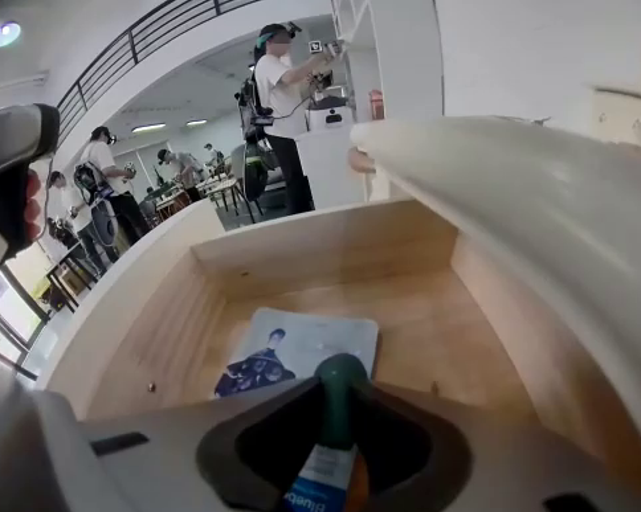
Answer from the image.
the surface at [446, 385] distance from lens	10 centimetres
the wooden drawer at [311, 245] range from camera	18 centimetres
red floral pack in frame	nope
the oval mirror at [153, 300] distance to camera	no oval mirror in this image
